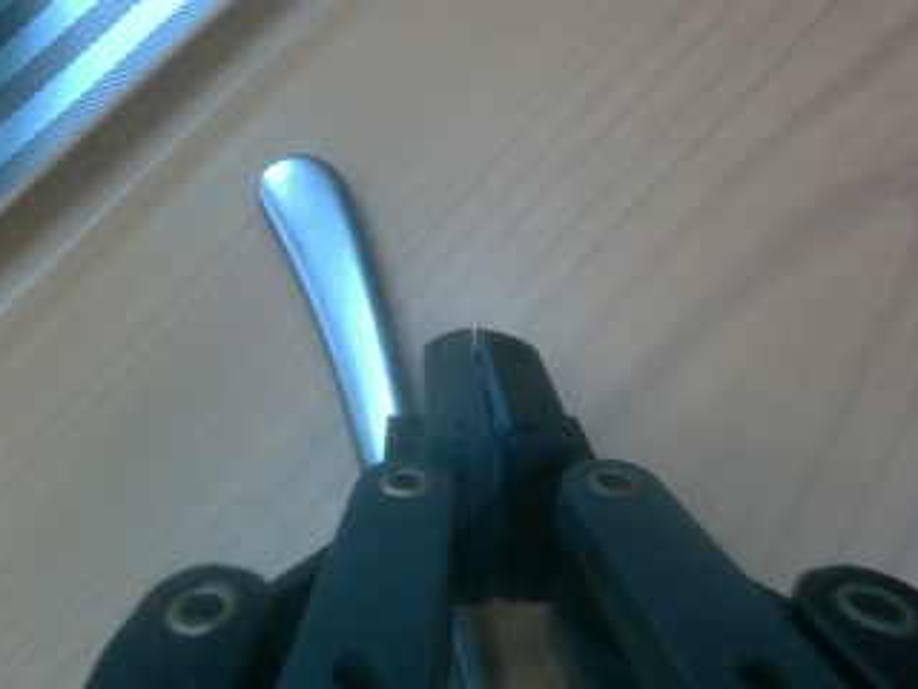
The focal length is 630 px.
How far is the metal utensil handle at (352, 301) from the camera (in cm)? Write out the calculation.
Physical size: about 1.4 cm
Endpoints: (314, 317), (378, 292)
Size in pixels = sqrt((378 - 314)^2 + (317 - 292)^2) = 69 px
Distance from the camera = focal length * physical size / size in pixels = 630 * 1.4 / 69 = 12.8 cm
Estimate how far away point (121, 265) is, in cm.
13.5
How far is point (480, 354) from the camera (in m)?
0.094
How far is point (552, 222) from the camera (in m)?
0.128
